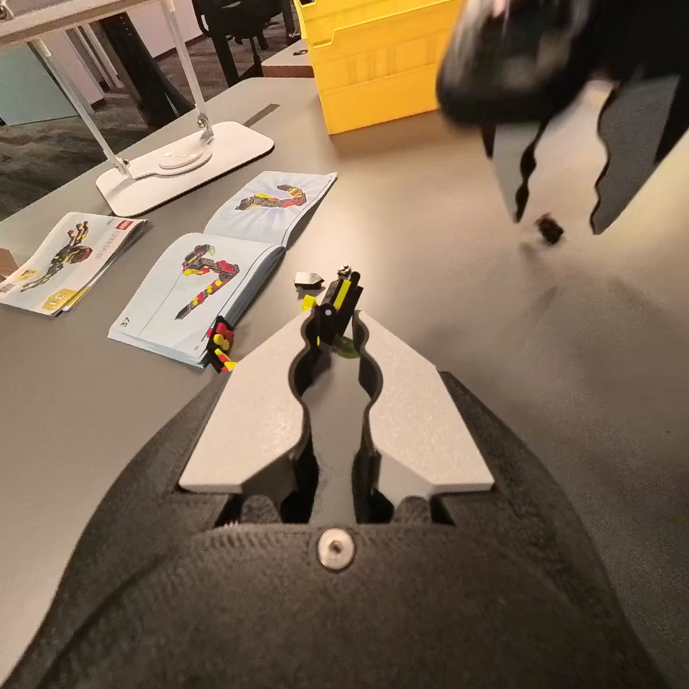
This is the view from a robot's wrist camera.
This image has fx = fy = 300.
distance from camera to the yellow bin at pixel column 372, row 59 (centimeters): 34.7
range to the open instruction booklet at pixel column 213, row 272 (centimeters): 25.8
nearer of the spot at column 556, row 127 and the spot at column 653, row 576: spot at column 653, row 576
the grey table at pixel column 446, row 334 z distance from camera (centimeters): 21.0
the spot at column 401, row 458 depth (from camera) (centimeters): 6.9
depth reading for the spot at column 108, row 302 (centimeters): 27.3
